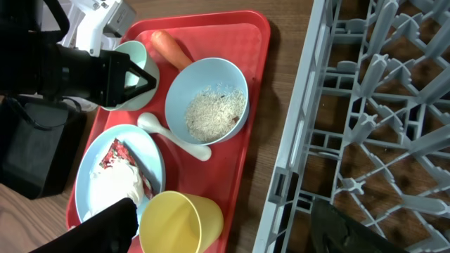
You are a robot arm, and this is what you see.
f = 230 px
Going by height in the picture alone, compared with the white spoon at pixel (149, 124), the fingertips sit lower.
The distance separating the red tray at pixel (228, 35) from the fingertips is 13 inches.
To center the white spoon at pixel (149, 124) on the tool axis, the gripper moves 5 inches left and 3 inches down.
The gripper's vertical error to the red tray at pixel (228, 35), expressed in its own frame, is 2 inches up.
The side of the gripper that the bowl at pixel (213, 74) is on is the left.
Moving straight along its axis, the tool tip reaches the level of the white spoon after 10 inches.
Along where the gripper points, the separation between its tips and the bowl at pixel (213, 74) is 10 inches.
